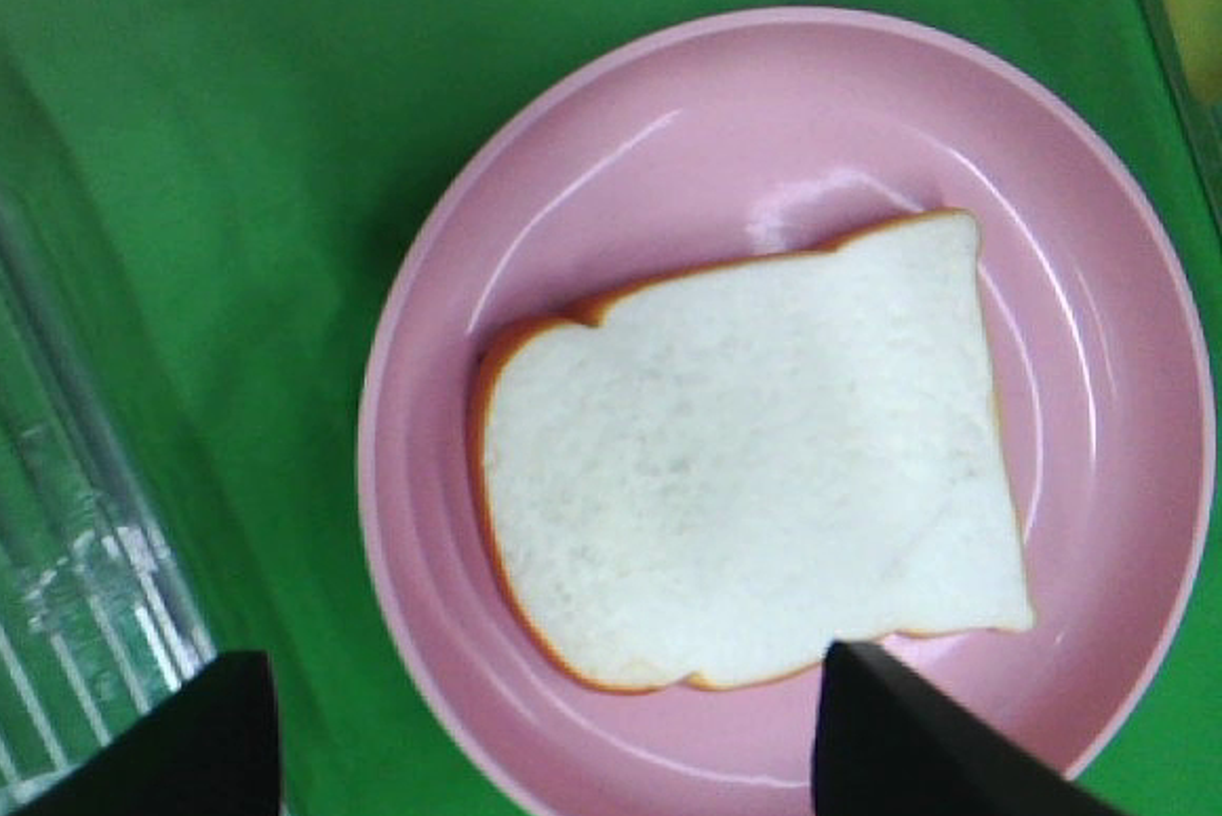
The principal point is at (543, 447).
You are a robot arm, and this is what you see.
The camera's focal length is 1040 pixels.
**Question:** Give the position of the bread slice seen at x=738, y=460 in the camera frame (x forward, y left, z up), in cm.
**Answer:** 24.3, -4.6, -0.3

